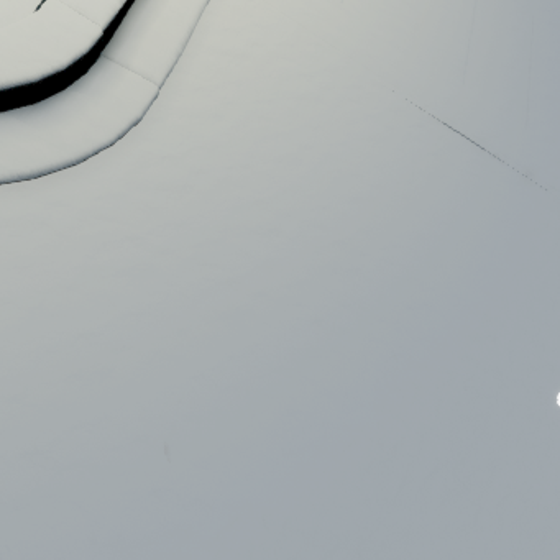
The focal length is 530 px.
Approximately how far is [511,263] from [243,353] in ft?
8.64

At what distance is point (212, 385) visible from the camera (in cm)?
305

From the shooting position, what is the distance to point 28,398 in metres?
2.66

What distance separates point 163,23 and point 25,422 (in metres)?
2.72

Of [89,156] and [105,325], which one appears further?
[89,156]

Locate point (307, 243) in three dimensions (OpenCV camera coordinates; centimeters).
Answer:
(21, -24, 367)

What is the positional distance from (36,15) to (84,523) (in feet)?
9.01

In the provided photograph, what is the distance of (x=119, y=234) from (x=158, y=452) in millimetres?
1266

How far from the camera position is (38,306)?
9.27 feet

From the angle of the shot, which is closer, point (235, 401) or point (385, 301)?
point (235, 401)

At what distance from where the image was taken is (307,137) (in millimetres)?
4007

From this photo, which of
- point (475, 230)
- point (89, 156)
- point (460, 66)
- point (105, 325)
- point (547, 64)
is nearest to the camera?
point (105, 325)

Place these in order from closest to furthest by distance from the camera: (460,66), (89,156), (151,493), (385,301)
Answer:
(151,493), (89,156), (385,301), (460,66)

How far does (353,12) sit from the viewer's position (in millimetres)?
4740

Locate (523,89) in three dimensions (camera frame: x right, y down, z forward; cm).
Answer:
(259, -201, 550)

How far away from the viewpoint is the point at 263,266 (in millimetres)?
3462

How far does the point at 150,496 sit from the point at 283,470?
2.49 ft

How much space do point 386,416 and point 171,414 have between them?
1.43 metres

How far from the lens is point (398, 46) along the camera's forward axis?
191 inches

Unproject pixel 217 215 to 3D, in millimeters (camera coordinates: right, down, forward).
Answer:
(-394, -406, 3459)

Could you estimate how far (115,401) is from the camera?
2.81 metres

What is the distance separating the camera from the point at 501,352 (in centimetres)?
407

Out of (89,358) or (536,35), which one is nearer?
(89,358)
